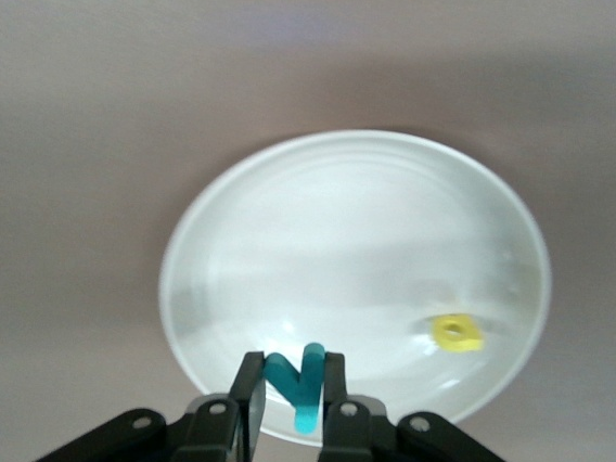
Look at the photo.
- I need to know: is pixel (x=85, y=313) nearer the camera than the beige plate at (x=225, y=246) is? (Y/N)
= N
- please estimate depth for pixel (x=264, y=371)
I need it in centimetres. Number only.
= 15
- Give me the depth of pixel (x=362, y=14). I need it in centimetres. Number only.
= 18
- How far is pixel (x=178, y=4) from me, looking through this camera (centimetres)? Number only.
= 18
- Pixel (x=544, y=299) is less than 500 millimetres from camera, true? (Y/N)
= Y
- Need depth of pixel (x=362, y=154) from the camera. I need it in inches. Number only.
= 8
